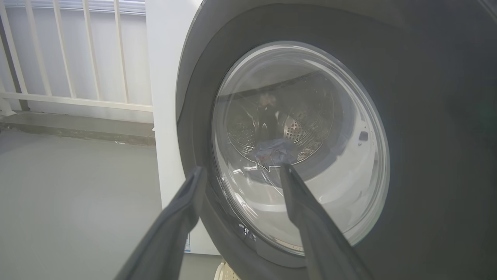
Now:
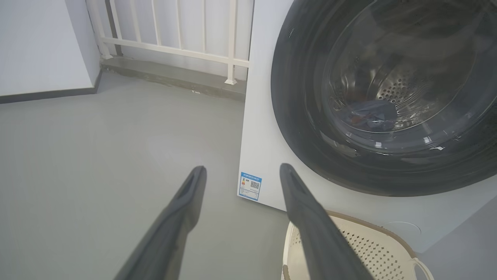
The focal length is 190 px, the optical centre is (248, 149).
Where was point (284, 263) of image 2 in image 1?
out of view
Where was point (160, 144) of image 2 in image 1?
[74, 209]
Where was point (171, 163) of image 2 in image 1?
[88, 229]
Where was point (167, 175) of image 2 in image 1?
[83, 244]
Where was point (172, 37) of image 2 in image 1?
[89, 89]
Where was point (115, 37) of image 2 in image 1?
[19, 92]
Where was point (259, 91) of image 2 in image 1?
[169, 144]
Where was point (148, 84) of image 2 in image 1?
[62, 139]
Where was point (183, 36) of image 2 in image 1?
[101, 88]
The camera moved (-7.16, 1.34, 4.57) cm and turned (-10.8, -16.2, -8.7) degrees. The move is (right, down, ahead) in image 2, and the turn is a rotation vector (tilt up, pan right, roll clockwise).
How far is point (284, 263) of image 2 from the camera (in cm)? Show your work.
Match in image 1: out of view, so can't triangulate
Estimated depth ≈ 37.7 cm
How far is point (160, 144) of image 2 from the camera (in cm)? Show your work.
Match in image 1: (74, 209)
Lens distortion: too large to triangulate
Estimated depth ≈ 87.1 cm
